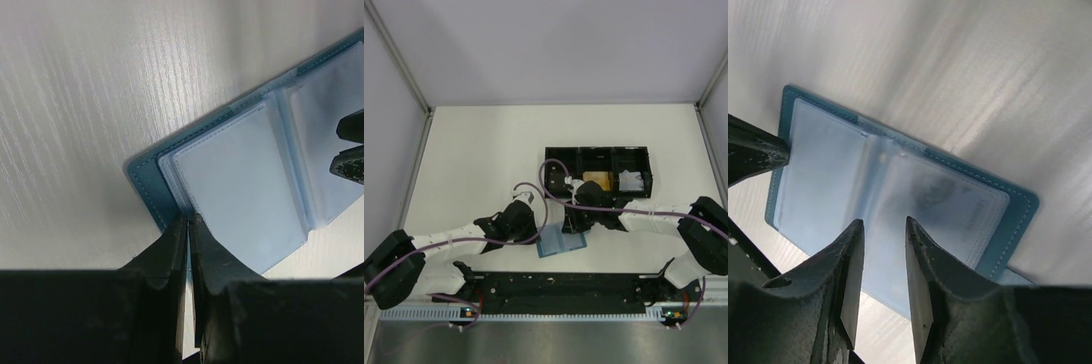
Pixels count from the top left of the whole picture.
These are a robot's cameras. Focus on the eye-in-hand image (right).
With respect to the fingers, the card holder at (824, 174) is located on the left.
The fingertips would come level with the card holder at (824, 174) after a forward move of 3.9 centimetres.
